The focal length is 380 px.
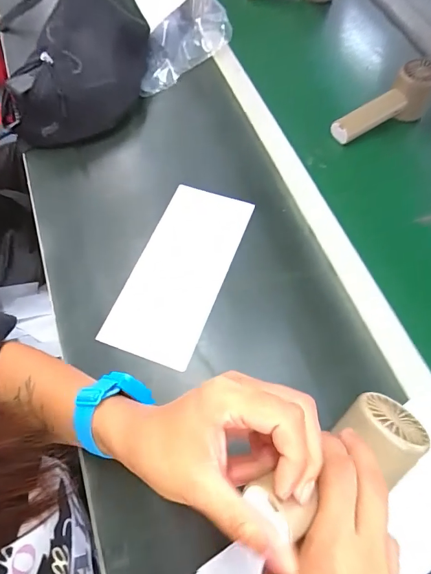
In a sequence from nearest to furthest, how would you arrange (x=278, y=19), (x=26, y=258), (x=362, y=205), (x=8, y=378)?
(x=8, y=378) < (x=362, y=205) < (x=278, y=19) < (x=26, y=258)

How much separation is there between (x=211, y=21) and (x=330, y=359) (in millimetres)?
562

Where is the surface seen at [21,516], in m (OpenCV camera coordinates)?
(-0.119, 0.141, 0.222)

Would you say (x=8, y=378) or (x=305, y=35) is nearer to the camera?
(x=8, y=378)

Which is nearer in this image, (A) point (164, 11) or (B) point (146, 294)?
(B) point (146, 294)

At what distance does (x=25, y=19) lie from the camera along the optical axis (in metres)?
0.645

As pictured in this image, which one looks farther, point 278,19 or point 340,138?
point 278,19

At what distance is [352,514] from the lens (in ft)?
0.612

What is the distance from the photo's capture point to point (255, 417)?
0.601ft

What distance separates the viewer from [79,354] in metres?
0.380

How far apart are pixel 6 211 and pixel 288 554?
0.824 m

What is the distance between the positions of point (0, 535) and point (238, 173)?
17.14 inches

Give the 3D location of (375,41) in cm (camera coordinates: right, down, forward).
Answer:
(31.7, -48.4, 78.2)

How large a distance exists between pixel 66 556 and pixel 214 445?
0.495 ft

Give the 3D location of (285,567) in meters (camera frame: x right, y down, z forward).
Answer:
(0.032, 0.130, 0.166)

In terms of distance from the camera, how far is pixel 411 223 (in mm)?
478

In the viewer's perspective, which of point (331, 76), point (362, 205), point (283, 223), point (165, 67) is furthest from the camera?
point (331, 76)

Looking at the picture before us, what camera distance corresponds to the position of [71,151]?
1.706ft

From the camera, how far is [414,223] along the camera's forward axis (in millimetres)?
478

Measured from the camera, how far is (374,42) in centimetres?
78.4

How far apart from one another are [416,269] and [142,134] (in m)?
0.420

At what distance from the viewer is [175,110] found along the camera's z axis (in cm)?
56.9

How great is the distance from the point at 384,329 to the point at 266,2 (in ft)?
2.175
